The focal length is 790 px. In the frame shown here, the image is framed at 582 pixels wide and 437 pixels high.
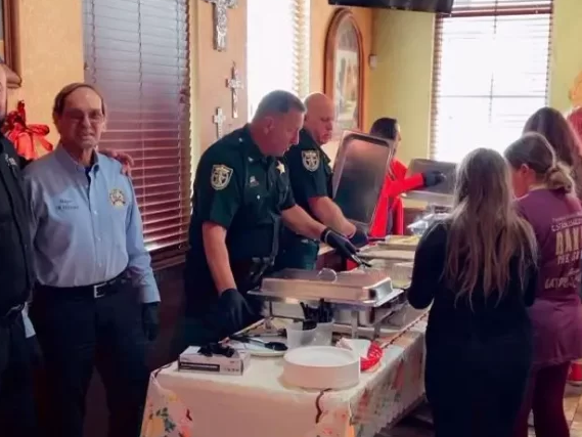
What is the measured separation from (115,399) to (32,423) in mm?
299

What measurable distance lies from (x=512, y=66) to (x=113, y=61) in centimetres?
320

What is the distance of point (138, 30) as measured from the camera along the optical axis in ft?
10.4

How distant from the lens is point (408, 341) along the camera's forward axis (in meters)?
2.40

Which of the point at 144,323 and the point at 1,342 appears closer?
the point at 1,342

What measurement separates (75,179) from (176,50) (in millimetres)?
1201

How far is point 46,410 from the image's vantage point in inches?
105

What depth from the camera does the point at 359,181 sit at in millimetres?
3663

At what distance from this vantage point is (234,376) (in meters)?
2.05

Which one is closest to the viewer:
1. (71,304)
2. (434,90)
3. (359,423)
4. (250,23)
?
(359,423)

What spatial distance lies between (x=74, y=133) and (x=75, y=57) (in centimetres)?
53

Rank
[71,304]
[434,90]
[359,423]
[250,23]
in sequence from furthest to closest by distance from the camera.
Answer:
[434,90], [250,23], [71,304], [359,423]

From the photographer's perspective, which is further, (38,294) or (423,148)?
(423,148)

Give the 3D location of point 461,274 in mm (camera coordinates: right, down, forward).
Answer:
(454, 150, 2072)

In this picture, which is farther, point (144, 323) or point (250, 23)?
point (250, 23)

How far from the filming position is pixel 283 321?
253 cm

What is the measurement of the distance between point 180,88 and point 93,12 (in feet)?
2.10

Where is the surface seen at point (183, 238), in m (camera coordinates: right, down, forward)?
(-0.48, 0.09, 3.52)

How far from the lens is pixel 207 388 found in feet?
6.69

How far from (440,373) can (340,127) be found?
10.3ft

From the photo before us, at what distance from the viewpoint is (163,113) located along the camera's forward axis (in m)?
3.37

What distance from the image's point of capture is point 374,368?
83.8 inches

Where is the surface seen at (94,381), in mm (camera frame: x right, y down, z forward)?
(-732, 608, 2962)
